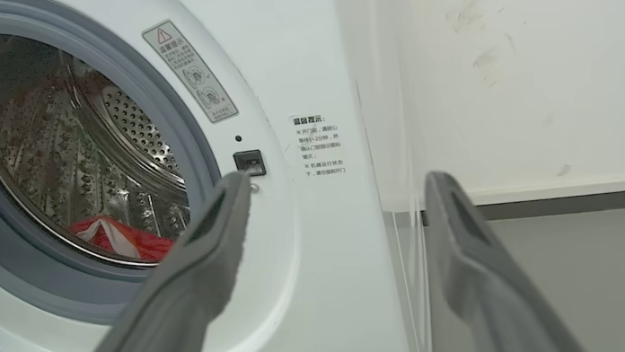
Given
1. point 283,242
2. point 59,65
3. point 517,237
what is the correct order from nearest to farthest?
point 283,242
point 59,65
point 517,237

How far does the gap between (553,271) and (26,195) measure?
34.26 inches

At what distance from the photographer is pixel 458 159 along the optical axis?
3.121 ft

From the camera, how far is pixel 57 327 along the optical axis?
517mm

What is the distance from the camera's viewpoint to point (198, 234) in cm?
9.4

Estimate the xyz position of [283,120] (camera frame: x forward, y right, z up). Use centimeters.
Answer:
(31.0, -2.1, 3.9)

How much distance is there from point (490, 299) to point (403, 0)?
0.847 m

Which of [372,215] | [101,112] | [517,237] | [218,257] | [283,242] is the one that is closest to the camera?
[218,257]

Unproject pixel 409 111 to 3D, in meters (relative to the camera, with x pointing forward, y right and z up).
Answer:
(0.924, 0.203, 0.137)

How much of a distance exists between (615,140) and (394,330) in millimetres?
741

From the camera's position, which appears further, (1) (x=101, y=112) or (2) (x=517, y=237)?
(2) (x=517, y=237)

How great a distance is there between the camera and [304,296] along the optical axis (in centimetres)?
38.7

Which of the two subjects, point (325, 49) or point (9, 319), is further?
point (9, 319)

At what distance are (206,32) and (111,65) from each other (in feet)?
0.273

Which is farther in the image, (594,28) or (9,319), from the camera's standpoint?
(594,28)

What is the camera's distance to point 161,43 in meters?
0.321

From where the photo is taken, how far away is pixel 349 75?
0.942 feet

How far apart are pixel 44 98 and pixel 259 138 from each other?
569 mm

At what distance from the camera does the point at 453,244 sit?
0.087 metres

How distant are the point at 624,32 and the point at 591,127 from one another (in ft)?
0.617

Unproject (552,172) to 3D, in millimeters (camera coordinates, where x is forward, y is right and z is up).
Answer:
(916, 510, 7)

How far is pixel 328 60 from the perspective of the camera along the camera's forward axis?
284 millimetres

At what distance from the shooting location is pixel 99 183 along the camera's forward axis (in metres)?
0.783
